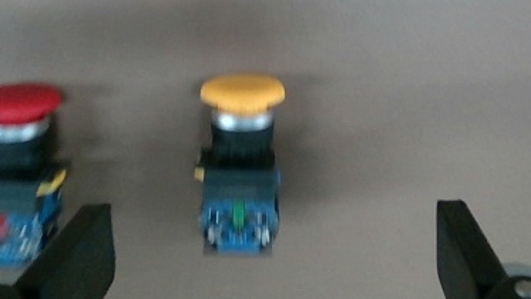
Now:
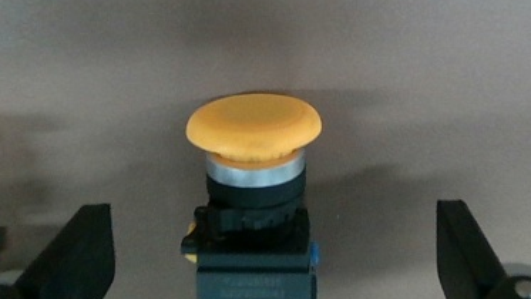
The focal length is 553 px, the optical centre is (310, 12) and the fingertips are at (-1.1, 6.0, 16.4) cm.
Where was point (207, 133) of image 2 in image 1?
[213, 95]
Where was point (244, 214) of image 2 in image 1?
[234, 147]
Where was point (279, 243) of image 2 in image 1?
[255, 163]
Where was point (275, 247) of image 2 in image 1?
[253, 165]
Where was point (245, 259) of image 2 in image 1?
[234, 173]
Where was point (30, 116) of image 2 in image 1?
[93, 86]
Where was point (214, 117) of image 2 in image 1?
[217, 87]
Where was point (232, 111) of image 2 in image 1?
[229, 83]
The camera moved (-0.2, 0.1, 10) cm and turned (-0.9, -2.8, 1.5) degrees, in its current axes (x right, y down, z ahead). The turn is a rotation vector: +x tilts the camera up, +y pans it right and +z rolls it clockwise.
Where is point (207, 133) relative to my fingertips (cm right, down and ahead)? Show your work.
Match in image 1: (213, 95)
Lens distortion: small
With the camera's turn undone = (213, 95) rotated by (0.9, 2.8, -1.5) degrees = (243, 88)
Parallax in y = 88 - 133 = -45 px
Pixels from centre = 88 - 12 = 76 px
Depth = (focal length · move down - pixels from centre · move ahead) / parallax = (553 · 0.1 - 76 · 10) / (-45) = (55.3 - 760) / (-45) = -704.7 / (-45) = 15.7 cm
Right of the camera = (x - centre x) · depth / focal length = (207 - 310) · 15.7 / 553 = -2.9 cm
Down from the camera = (y - centre y) · depth / focal length = (133 - 12) · 15.7 / 553 = 3.4 cm
From the fingertips = (right, down, depth) - fingertips = (-2.9, 3.4, 15.7) - (-1.1, 6.0, 16.4) = (-1.8, -2.6, -0.7) cm
Between the fingers? no
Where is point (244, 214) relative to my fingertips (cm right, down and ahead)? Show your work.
Match in image 1: (234, 147)
Lens distortion: small
With the camera's turn undone = (234, 147) rotated by (0.9, 2.8, -1.5) degrees = (265, 139)
Parallax in y = 139 - 214 = -75 px
Pixels from centre = 139 - 12 = 127 px
Depth = (focal length · move down - pixels from centre · move ahead) / parallax = (553 · 0.1 - 127 · 10) / (-75) = (55.3 - 1270) / (-75) = -1214.7 / (-75) = 16.2 cm
Right of the camera = (x - centre x) · depth / focal length = (244 - 310) · 16.2 / 553 = -1.9 cm
Down from the camera = (y - centre y) · depth / focal length = (214 - 12) · 16.2 / 553 = 5.9 cm
From the fingertips = (right, down, depth) - fingertips = (-1.9, 5.9, 16.2) - (-1.1, 6.0, 16.4) = (-0.8, -0.1, -0.2) cm
Between the fingers? yes
